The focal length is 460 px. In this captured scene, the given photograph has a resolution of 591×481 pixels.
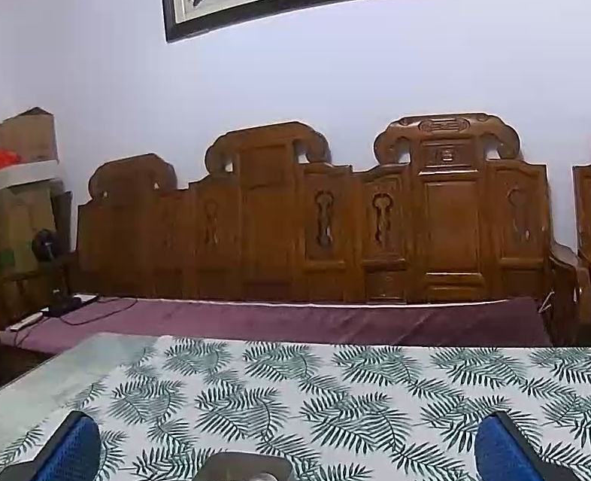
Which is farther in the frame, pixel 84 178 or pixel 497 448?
pixel 84 178

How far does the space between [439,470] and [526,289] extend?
107.0 cm

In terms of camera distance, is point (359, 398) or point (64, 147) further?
point (64, 147)

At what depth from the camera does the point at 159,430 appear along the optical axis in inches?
28.89

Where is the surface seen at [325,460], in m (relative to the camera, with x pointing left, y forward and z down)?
(-0.046, 0.620, 0.318)

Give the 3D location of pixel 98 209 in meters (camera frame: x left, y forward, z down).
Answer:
(0.972, 2.157, -0.169)

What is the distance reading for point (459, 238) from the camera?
1.55 m

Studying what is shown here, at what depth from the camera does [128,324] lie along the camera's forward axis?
1673 millimetres

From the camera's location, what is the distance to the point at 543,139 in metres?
1.46

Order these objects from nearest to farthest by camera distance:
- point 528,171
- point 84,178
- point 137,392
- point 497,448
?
point 497,448 < point 137,392 < point 528,171 < point 84,178

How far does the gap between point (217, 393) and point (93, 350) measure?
0.48m

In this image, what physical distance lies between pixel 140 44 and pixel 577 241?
203.8 centimetres

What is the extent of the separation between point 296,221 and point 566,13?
1322 millimetres

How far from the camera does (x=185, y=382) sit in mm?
920

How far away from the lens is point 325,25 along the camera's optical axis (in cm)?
167.1

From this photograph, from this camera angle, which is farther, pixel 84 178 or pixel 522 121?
pixel 84 178

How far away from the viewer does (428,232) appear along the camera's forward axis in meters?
1.59

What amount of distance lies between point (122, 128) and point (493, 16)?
5.608 ft

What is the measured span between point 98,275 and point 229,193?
824 mm

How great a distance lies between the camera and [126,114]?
2.08 metres

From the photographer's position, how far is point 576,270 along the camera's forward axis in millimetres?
937

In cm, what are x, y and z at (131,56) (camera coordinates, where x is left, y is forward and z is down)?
(77.4, 201.1, -90.1)

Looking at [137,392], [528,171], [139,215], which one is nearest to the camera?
[137,392]
